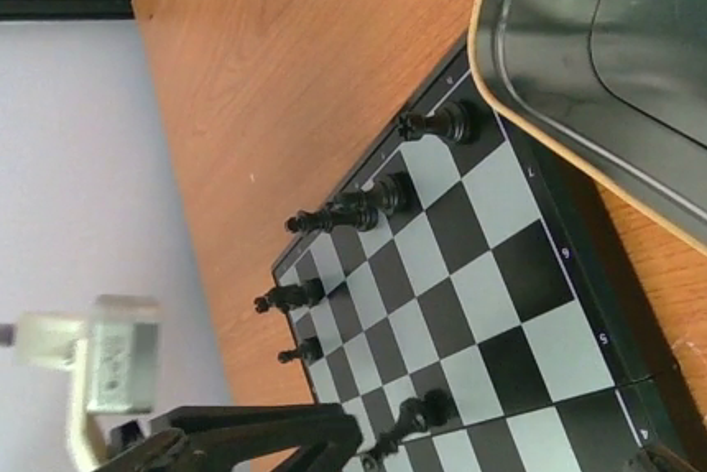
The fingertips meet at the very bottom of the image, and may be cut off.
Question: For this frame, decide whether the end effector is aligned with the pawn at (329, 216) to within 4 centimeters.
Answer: no

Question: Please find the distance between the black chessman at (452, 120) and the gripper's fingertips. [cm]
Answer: About 17.5 centimeters.

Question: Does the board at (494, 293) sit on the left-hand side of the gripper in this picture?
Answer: no

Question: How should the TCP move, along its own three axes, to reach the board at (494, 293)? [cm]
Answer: Move 3.1 centimeters to the right, 6.5 centimeters down and 15.2 centimeters forward.

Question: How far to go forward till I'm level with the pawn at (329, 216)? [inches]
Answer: 8.3 inches more.

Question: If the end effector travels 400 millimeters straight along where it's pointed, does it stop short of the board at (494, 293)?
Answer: no

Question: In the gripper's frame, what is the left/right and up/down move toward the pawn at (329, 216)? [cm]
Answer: The sideways and vertical offset from the gripper's axis to the pawn at (329, 216) is 4.2 centimeters to the left and 5.9 centimeters down.

